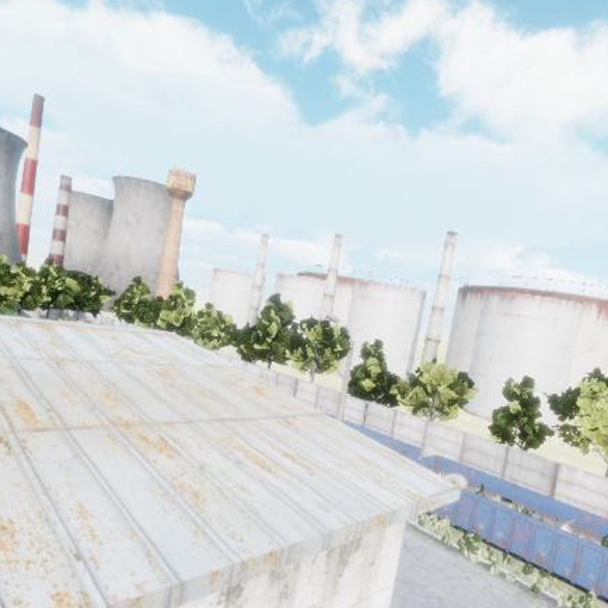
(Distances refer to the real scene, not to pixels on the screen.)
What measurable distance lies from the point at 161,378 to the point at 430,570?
1675 cm

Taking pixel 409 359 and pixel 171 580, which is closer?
pixel 171 580

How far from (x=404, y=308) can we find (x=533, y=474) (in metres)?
49.2

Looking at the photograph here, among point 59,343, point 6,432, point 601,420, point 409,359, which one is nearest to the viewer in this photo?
point 6,432

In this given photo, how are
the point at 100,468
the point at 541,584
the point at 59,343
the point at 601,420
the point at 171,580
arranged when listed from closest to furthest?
the point at 171,580
the point at 100,468
the point at 59,343
the point at 541,584
the point at 601,420

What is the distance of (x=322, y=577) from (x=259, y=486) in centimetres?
127

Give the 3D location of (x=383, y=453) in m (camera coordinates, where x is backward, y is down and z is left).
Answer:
(-6.48, 2.26, -1.19)

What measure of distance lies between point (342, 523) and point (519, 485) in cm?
2806

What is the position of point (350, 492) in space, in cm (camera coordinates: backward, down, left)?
(-494, 219, -54)

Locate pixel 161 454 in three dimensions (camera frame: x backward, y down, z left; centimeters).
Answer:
(-486, 168, 156)

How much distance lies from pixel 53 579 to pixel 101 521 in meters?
0.68

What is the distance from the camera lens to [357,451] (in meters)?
6.30

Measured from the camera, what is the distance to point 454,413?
34.3 meters

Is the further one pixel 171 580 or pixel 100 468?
pixel 100 468

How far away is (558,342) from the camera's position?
2213 inches

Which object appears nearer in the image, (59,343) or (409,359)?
(59,343)

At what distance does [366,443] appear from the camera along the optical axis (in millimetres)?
6747

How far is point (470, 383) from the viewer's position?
35563 millimetres

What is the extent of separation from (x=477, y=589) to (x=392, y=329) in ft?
190

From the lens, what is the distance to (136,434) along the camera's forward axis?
5.22m

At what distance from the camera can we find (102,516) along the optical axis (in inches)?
140

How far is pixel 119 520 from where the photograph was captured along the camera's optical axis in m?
3.54

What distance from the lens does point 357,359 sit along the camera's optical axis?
248ft
